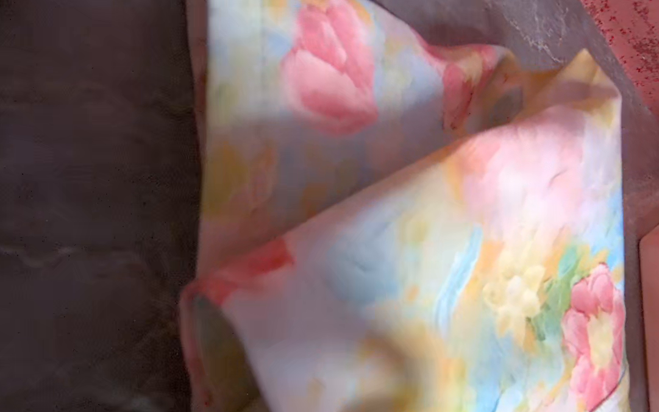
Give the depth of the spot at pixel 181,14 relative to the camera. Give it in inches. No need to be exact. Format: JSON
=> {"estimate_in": 4}
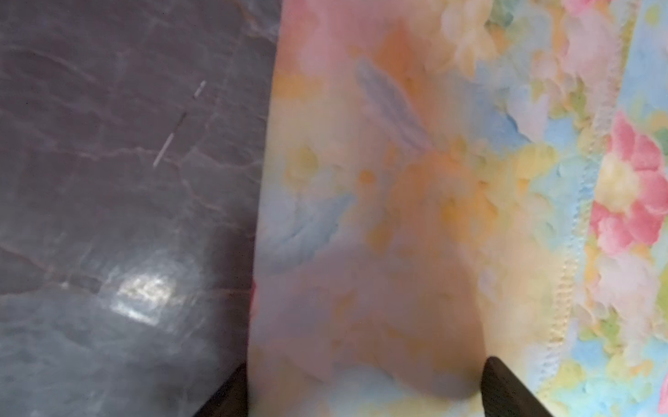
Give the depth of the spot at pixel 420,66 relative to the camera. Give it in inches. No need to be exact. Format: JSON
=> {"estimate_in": 3}
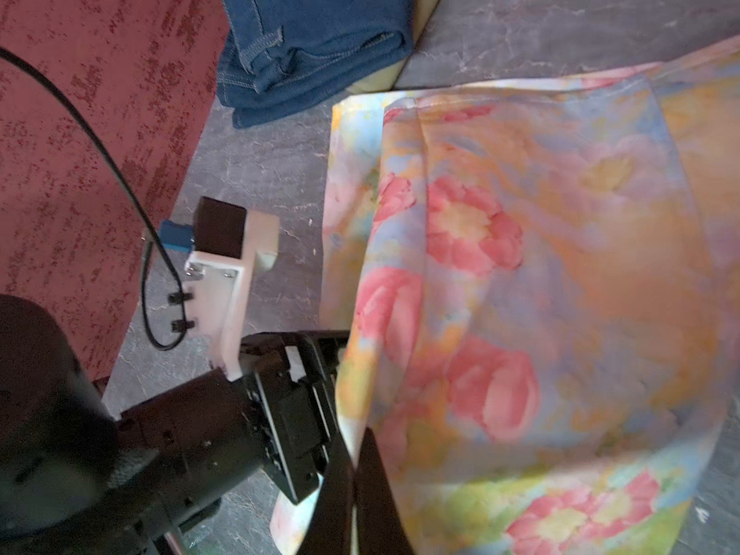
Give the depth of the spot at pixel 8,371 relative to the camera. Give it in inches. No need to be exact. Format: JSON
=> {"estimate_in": 3}
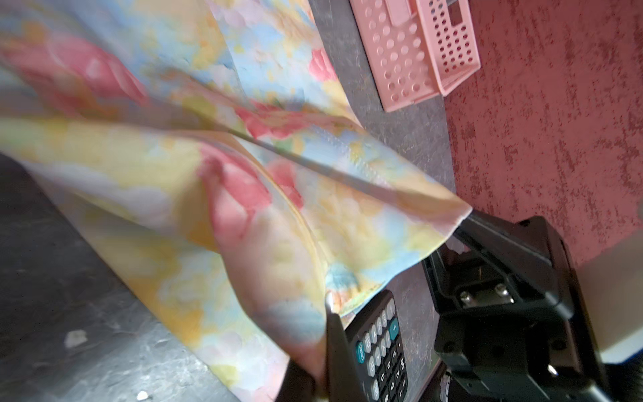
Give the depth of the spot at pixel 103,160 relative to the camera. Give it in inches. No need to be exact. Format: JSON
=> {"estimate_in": 3}
